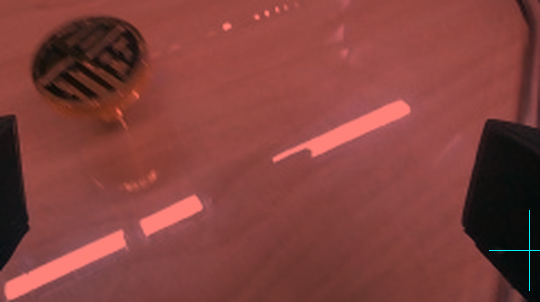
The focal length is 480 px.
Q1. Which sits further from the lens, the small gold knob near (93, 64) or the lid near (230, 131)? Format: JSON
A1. {"value": "lid"}

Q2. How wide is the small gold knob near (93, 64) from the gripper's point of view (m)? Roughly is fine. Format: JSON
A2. {"value_m": 0.03}

